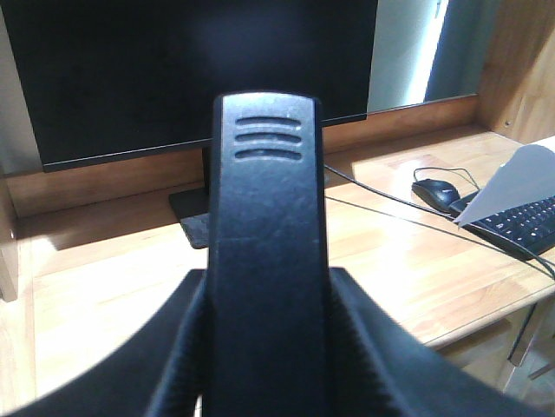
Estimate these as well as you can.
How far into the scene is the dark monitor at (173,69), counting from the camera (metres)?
The depth is 0.611 metres.
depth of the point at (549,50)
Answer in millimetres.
Roughly 914 millimetres.
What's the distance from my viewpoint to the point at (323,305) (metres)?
It's 0.094 metres away.
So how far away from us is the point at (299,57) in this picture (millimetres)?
Estimated at 690 millimetres.
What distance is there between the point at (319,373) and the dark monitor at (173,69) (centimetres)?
~59.5 centimetres
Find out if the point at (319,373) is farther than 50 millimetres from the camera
Yes.
